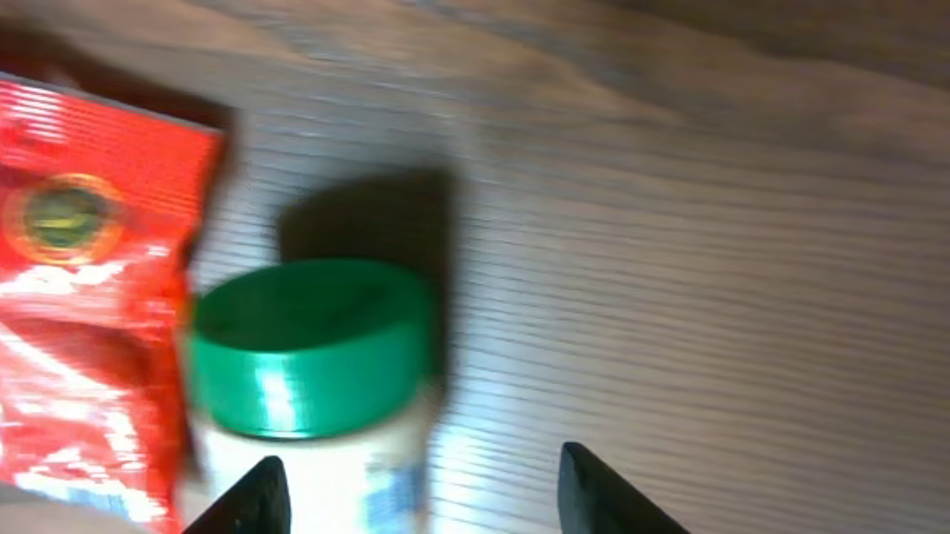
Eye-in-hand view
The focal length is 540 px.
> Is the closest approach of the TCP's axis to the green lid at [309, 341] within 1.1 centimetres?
No.
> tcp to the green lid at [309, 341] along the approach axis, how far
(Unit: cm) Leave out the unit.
4.0
